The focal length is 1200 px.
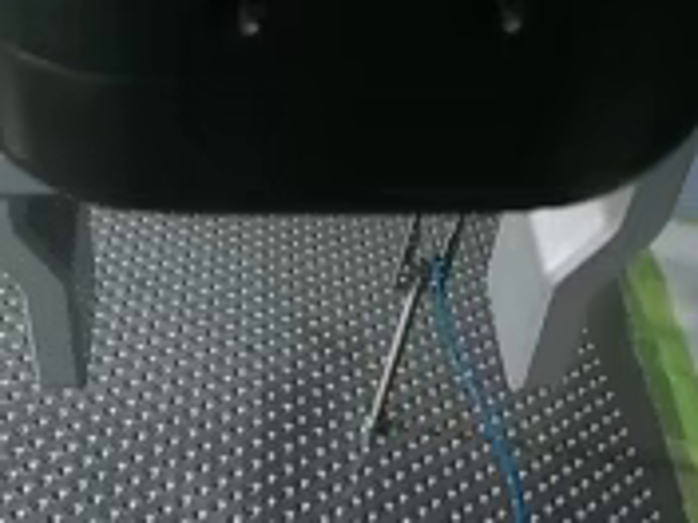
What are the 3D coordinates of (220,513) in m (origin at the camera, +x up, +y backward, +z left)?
(-0.143, -0.674, 0.072)

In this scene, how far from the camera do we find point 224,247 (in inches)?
36.32

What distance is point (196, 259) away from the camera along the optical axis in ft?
2.951

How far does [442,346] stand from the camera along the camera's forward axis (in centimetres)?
87.4

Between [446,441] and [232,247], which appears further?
[232,247]

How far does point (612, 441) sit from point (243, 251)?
0.993 feet

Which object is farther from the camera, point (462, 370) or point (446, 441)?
point (462, 370)

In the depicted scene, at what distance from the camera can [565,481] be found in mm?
774

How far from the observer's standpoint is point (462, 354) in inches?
34.18

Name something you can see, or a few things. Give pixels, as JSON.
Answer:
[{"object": "post", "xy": [390, 342]}]

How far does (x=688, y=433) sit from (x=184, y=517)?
1.220 ft

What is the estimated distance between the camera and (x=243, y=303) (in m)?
0.865

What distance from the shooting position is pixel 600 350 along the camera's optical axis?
91.7 cm

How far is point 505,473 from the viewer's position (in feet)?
2.511

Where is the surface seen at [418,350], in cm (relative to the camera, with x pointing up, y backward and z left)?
(-6.3, -86.2, -4.9)

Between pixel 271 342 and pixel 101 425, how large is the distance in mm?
158

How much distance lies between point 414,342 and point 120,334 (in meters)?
0.213
